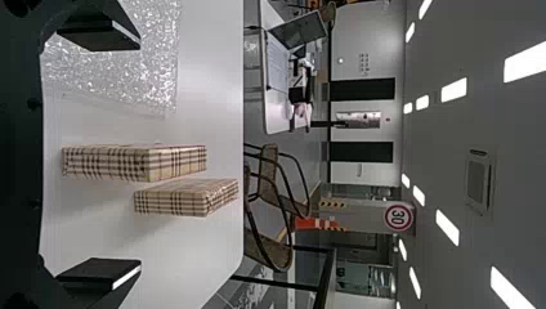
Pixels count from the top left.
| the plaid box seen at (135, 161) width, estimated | 3.1 centimetres |
